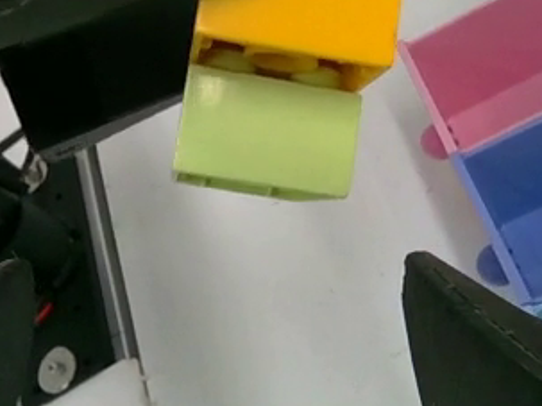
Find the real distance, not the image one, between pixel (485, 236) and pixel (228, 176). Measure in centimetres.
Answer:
I get 26.9 centimetres.
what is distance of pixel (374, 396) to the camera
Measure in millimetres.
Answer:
About 353 millimetres from the camera.
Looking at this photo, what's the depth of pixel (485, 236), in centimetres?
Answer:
Approximately 36.3 centimetres.
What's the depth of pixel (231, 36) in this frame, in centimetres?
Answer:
It's roughly 10.7 centimetres from the lens.
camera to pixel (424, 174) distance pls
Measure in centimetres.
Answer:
That's 39.6 centimetres.
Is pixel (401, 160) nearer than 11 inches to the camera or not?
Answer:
no
